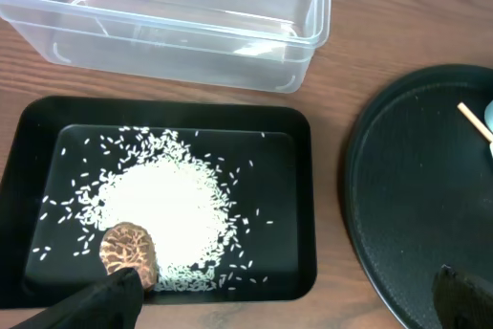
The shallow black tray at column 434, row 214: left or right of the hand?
Right.
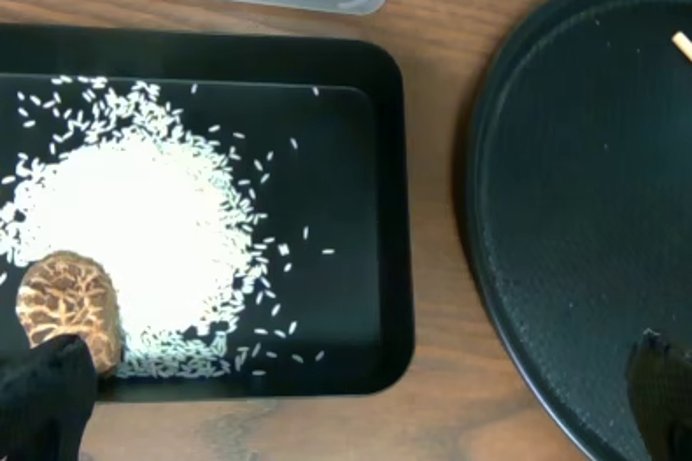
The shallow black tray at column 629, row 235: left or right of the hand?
Right.
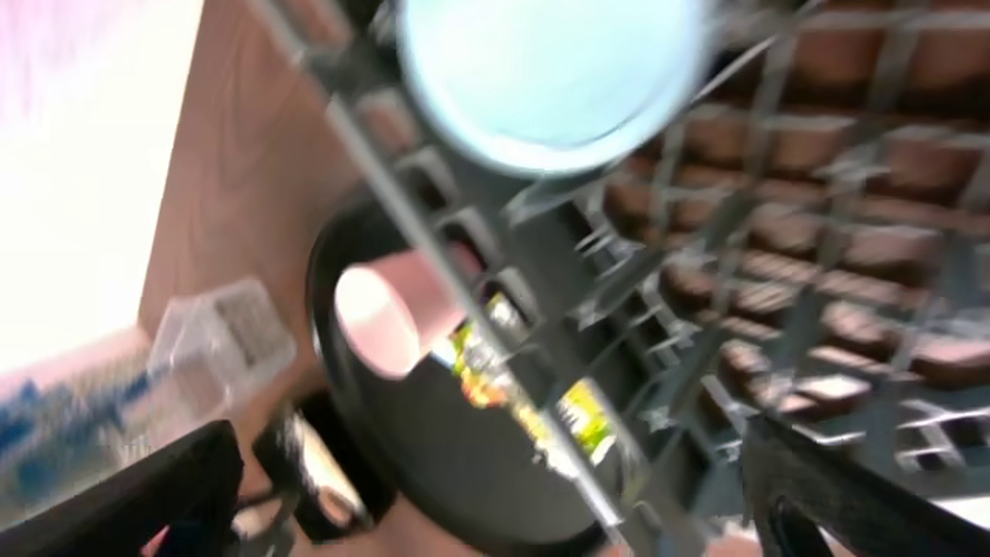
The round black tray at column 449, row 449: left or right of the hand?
Left.
